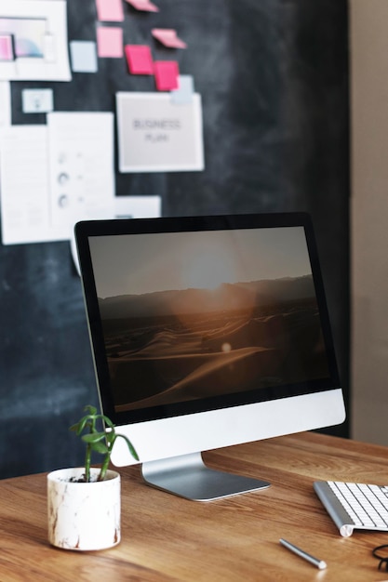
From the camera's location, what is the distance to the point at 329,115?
2943 millimetres

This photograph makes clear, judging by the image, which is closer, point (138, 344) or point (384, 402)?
point (138, 344)

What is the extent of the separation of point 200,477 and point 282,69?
166cm

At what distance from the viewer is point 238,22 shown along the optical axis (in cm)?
274

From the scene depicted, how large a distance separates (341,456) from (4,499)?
2.29 ft

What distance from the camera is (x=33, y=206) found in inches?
93.5

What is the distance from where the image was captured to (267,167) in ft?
9.34

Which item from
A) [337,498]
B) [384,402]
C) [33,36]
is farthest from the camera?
[384,402]

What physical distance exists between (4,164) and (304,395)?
1.09m

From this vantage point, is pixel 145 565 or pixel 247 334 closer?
pixel 145 565

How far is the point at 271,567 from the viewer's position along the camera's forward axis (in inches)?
47.3

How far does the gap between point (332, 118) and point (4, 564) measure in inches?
83.2

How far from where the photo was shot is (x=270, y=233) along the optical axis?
1.71 m

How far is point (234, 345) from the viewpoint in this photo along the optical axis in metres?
1.60

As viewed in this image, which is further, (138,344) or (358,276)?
(358,276)

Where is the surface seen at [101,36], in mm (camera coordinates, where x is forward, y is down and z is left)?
(2457, -718, 260)

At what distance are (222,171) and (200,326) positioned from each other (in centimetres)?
125

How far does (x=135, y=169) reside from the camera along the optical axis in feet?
8.38

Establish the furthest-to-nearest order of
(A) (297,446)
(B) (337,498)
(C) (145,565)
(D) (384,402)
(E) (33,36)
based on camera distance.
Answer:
(D) (384,402)
(E) (33,36)
(A) (297,446)
(B) (337,498)
(C) (145,565)

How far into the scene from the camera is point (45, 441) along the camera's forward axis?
7.96 ft

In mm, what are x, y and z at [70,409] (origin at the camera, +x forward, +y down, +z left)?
(2465, 336, 350)

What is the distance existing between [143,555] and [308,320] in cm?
64

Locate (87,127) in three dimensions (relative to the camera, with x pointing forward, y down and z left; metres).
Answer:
(2.46, -0.46, 0.30)
